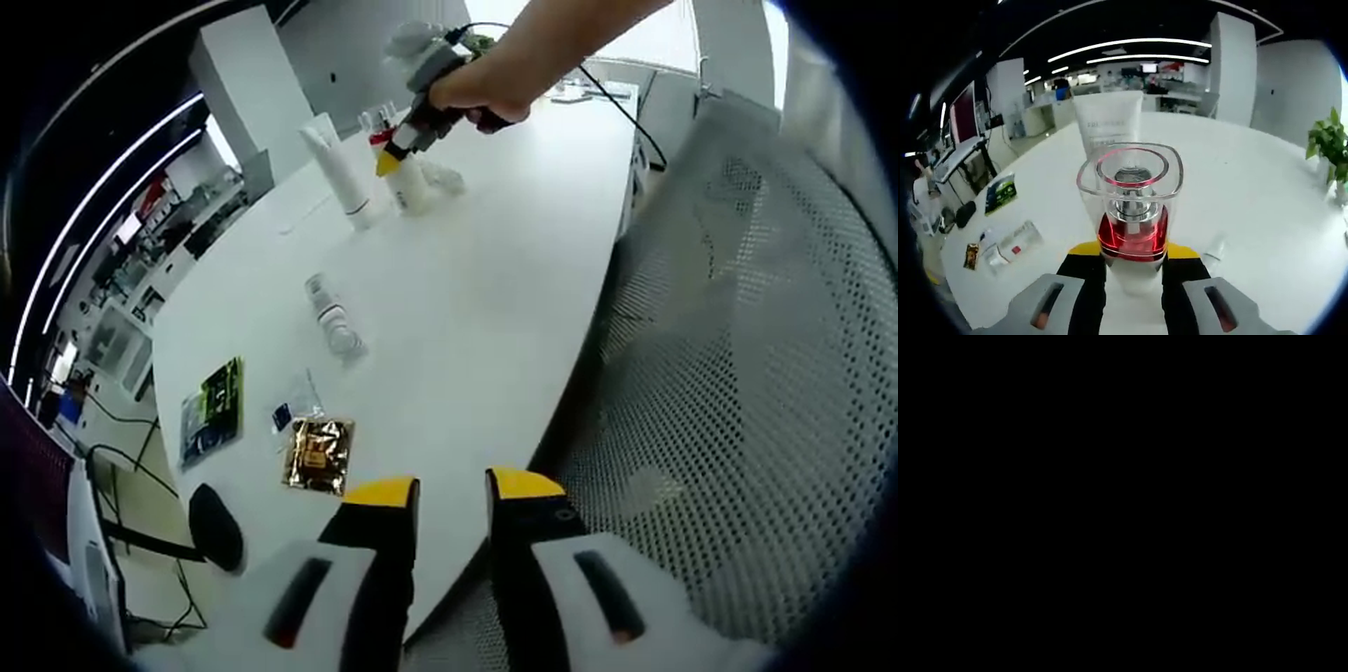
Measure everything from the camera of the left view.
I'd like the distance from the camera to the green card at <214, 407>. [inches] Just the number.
10.8
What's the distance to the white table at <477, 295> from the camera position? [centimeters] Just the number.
27.2
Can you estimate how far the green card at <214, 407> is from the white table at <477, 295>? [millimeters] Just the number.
344
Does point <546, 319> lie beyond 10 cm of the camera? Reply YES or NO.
YES.
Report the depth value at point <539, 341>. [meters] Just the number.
0.227
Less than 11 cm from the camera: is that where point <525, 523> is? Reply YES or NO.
YES.
